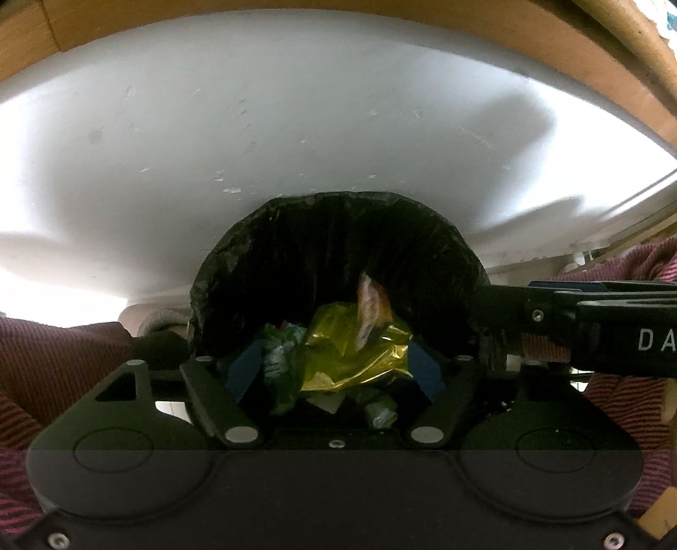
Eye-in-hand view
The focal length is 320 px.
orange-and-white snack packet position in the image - column 369, row 311
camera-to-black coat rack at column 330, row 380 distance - black coat rack not found
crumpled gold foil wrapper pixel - column 360, row 354
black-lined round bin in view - true
